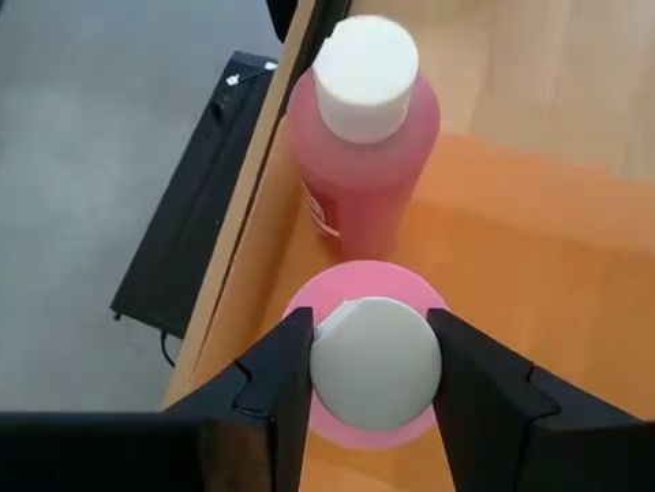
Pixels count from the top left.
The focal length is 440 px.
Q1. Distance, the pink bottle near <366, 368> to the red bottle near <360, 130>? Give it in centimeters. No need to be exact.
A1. About 7 cm.

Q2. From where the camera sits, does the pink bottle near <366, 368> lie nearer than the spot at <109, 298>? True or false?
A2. True.

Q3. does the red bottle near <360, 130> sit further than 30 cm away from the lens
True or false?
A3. False.

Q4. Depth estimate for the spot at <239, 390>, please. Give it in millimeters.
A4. About 64 mm.

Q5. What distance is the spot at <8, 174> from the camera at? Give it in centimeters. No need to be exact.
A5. About 126 cm.

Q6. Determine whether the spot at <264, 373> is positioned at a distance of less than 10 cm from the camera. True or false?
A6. True.

